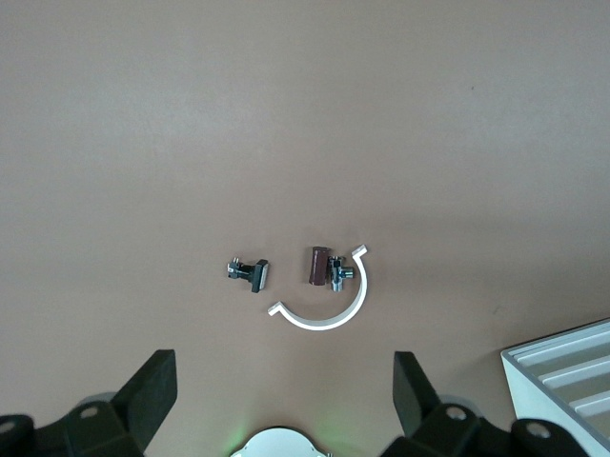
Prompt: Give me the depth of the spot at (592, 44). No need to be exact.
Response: approx. 57 centimeters

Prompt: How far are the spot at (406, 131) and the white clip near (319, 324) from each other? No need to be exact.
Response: approx. 35 centimeters

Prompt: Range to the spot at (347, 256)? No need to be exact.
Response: approx. 63 centimeters

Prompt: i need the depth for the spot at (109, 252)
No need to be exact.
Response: approx. 62 centimeters

